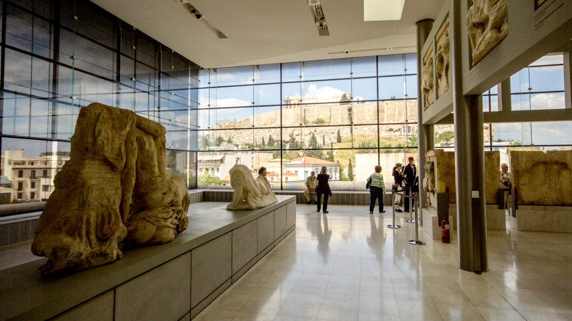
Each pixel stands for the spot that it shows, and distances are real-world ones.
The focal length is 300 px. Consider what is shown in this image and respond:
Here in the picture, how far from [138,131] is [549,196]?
9637 millimetres

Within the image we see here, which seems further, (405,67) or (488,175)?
(405,67)

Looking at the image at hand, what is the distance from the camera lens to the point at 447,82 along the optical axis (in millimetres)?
6402

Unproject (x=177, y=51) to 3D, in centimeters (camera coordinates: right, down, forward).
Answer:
(-483, -487, 1323)

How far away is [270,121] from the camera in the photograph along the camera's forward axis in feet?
50.8

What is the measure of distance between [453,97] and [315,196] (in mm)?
9286

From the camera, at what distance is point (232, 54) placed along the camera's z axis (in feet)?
44.4

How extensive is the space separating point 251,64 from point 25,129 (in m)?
10.5

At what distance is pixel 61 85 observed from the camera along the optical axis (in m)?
8.23

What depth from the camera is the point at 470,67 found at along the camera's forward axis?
4805 millimetres

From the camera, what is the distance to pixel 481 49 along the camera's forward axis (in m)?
4.24

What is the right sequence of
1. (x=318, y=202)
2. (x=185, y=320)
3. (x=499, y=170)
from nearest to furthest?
(x=185, y=320) → (x=499, y=170) → (x=318, y=202)

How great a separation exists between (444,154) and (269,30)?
7409 mm

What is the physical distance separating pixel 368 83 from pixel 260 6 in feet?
23.3

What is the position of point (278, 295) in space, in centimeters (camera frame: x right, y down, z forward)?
(-10, 175, 385)

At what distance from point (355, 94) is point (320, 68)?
2.25 meters

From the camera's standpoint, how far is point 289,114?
15.2 m

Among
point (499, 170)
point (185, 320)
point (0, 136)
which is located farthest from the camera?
point (499, 170)

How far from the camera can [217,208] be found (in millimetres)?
5922

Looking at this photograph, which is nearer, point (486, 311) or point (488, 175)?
point (486, 311)

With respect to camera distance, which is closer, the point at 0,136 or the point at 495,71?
the point at 495,71

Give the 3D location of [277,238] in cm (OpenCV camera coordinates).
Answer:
(-18, 167, 637)

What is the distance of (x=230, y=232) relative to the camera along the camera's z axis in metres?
4.16
